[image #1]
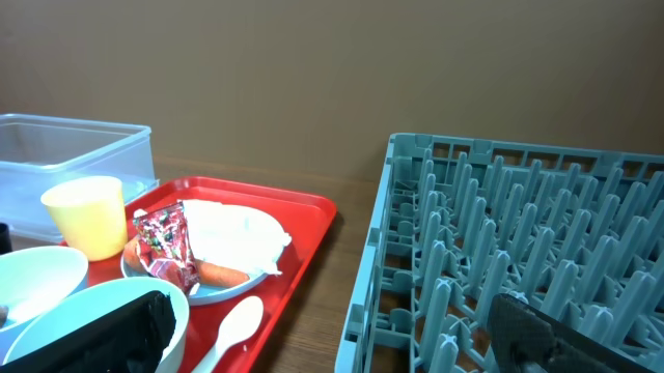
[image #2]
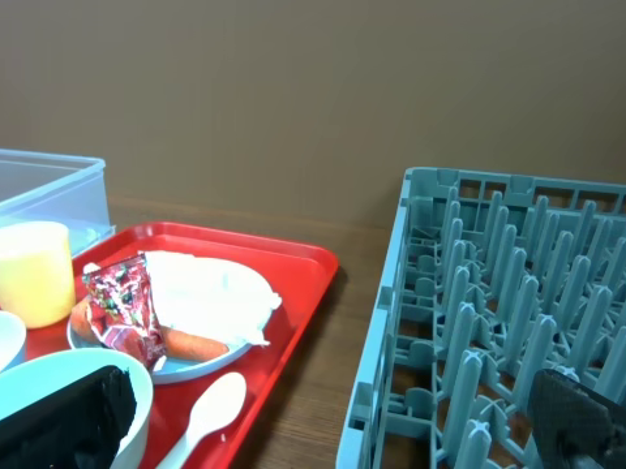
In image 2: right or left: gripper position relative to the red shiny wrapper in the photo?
Right.
